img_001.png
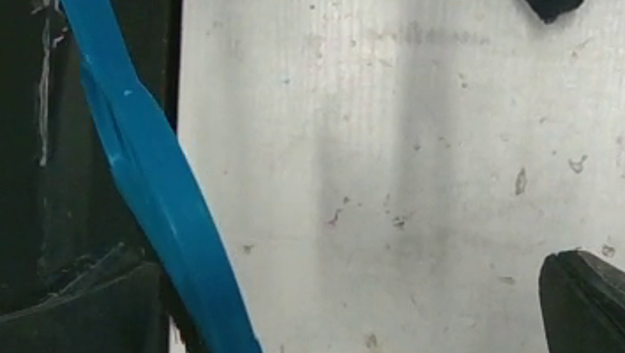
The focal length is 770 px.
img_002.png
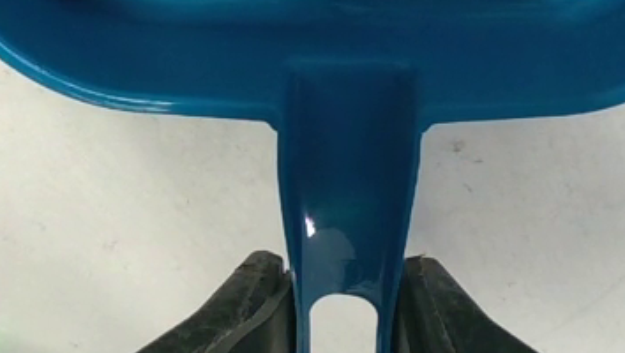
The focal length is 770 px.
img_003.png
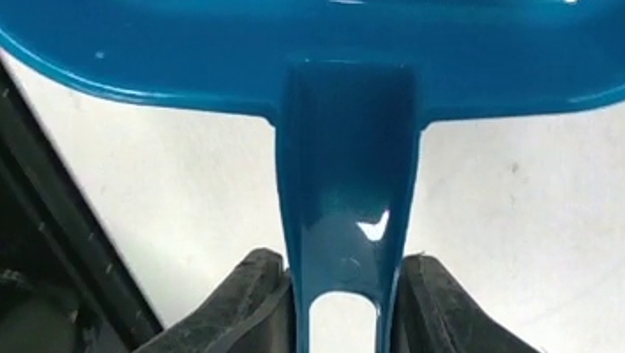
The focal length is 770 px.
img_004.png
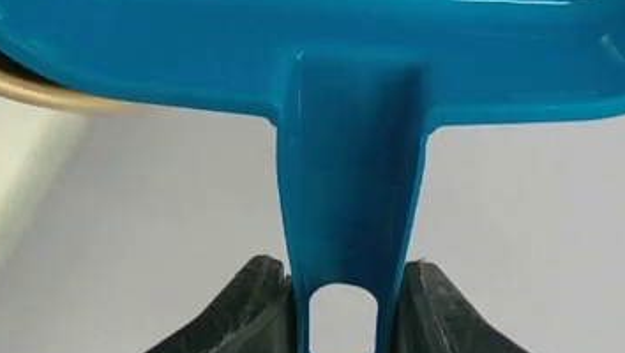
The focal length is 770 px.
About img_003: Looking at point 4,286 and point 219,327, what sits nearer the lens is point 219,327.
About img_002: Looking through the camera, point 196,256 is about 200 mm away.
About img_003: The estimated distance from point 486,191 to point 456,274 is 44 mm.
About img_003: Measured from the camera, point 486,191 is 266 mm away.
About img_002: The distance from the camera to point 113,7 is 124 mm.
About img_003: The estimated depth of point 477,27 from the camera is 116 mm.
